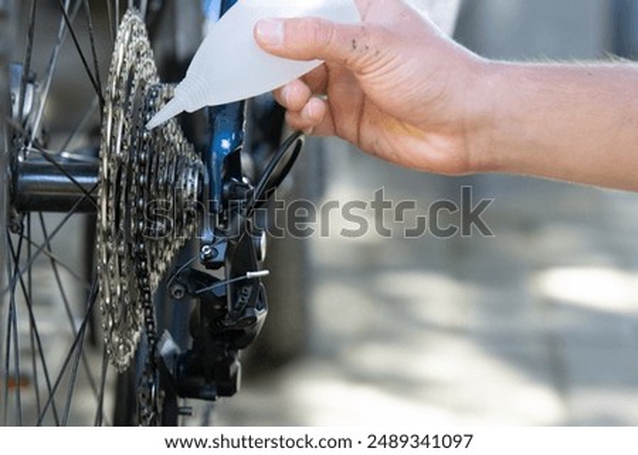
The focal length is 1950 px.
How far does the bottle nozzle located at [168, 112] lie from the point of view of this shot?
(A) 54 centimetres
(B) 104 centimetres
(B)

